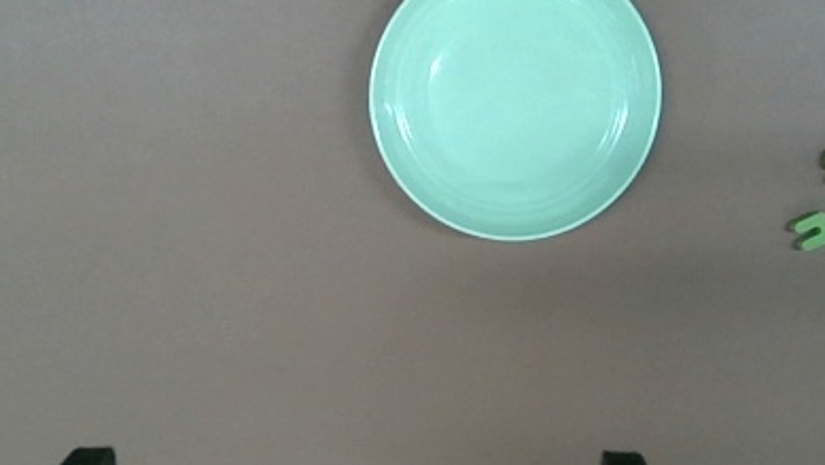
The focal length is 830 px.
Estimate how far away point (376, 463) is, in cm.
63.1
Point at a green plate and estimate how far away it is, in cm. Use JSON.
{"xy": [514, 77], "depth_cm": 58.3}
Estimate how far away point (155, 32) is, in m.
0.586
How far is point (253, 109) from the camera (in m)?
0.593
